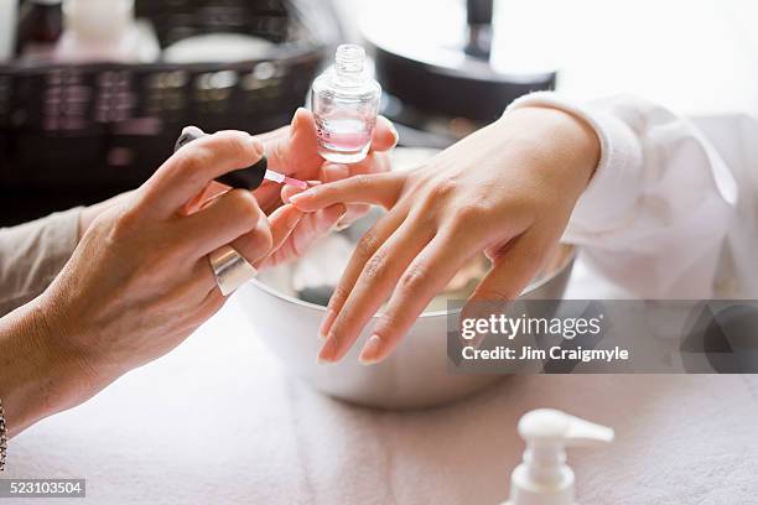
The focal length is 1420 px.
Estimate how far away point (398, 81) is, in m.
1.13
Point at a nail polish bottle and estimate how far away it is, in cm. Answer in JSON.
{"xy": [346, 107], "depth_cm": 77.7}
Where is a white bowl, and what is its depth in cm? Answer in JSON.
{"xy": [388, 375], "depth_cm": 78.9}
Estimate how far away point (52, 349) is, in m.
0.73
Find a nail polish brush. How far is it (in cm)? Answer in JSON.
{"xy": [242, 173], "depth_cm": 68.4}
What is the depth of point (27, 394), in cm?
73.4
